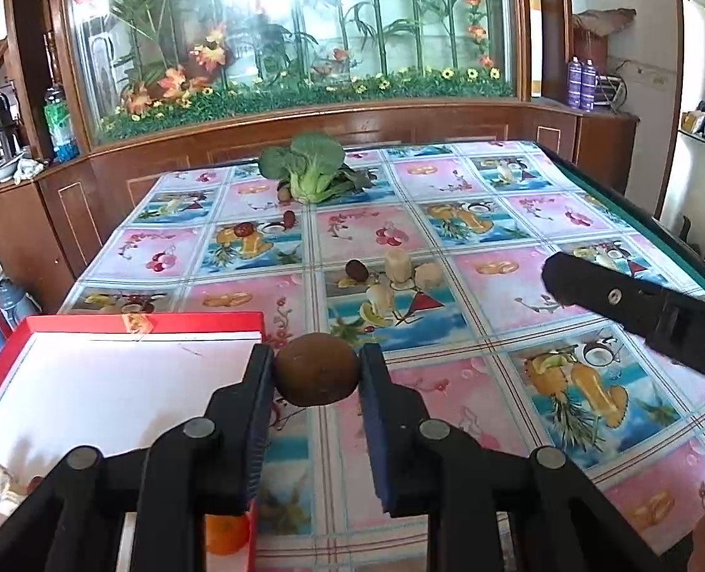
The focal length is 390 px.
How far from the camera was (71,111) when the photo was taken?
108.2 centimetres

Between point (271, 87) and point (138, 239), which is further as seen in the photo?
point (271, 87)

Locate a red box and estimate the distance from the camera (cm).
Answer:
(1, 373), 24.4 cm

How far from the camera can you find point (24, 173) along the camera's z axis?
103.2 centimetres

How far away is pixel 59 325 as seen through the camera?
1.007 feet

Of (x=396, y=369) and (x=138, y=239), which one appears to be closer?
(x=396, y=369)

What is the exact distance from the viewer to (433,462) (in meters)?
0.074

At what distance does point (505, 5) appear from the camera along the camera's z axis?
3.945 feet

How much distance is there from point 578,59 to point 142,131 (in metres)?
1.815

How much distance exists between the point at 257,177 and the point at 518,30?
1325mm

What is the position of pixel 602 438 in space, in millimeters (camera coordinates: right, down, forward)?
(184, 113, 225)

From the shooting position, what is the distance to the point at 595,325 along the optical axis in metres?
0.323

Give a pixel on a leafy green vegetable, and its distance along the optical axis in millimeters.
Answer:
(311, 168), 538 millimeters

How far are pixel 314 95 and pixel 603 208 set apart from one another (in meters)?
1.125

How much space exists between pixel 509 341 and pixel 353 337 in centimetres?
13.8

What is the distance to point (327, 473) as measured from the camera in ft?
0.754

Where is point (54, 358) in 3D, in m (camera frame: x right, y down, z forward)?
(-0.281, 0.076, 0.289)

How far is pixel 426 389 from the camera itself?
0.285 m

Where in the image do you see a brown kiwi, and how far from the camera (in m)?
(316, 370), 0.108 m

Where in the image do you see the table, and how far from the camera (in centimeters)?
(507, 234), 46.9 centimeters

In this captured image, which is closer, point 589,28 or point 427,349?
point 427,349
